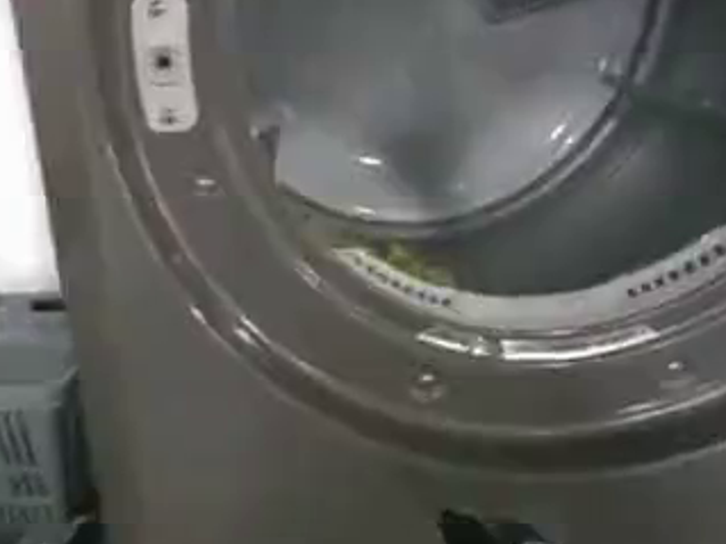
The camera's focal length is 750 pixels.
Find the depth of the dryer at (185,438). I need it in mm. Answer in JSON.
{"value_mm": 60}

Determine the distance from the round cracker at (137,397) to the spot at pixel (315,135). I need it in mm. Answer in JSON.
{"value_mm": null}

